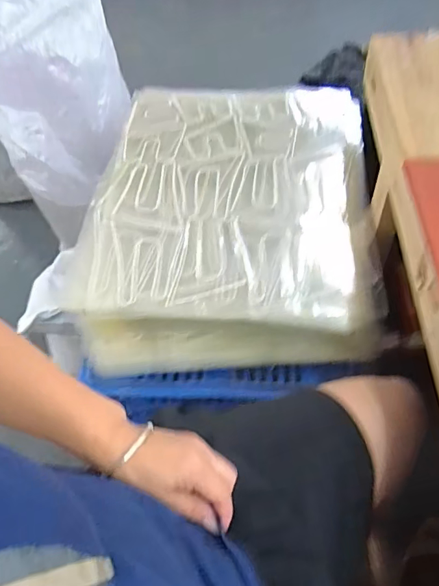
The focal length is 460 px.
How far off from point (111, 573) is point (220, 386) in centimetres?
52.1

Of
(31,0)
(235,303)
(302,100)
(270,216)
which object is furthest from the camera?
(31,0)

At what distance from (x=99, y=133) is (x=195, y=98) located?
28.8 cm

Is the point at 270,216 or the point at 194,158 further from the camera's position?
the point at 194,158

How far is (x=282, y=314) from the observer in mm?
652

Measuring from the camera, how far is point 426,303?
0.501m

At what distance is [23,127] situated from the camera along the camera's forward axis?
1.130 meters

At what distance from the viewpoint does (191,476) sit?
0.366 metres

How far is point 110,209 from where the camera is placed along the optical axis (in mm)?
808

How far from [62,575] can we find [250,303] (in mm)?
507

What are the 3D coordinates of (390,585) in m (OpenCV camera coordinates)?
(0.334, 0.570, 0.825)

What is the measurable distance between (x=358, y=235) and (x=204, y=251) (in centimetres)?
25.2

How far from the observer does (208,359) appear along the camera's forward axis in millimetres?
722

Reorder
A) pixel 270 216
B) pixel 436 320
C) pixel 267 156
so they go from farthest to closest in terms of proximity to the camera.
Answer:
pixel 267 156, pixel 270 216, pixel 436 320

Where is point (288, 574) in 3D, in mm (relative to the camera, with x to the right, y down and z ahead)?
(61, 250, 384)

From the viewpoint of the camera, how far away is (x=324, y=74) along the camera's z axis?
43.54 inches

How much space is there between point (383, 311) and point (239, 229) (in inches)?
10.17

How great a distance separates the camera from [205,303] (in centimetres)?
68.0

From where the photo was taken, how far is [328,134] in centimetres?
89.0

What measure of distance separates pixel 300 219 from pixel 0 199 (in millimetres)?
1318

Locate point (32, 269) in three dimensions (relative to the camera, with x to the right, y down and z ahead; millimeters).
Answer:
(-604, -70, 1584)

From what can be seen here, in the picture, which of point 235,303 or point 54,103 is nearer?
point 235,303

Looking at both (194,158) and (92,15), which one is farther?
(92,15)
